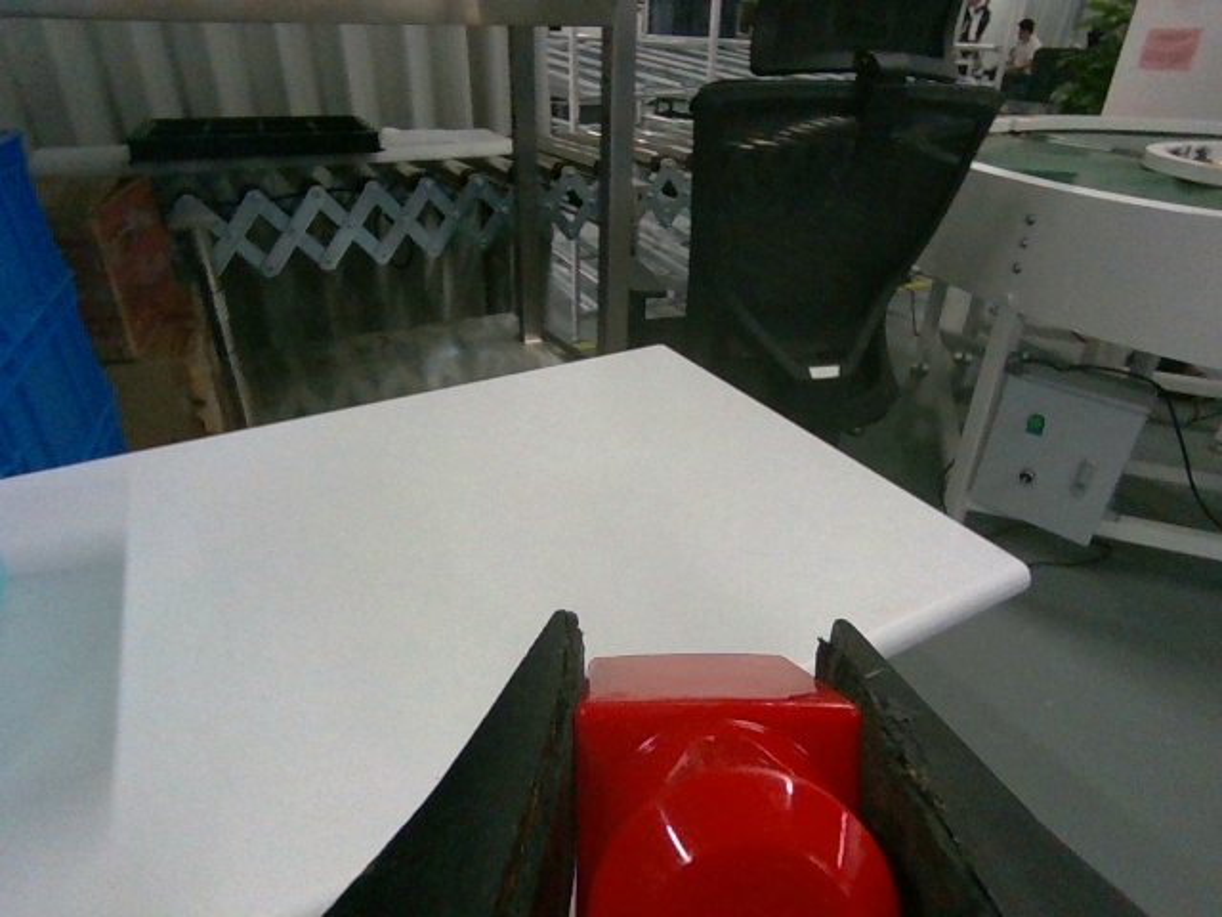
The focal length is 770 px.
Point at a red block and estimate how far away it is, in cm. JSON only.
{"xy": [724, 767], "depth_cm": 7.2}
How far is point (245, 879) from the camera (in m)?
0.343
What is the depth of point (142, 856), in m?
0.352
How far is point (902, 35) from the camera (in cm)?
112.3
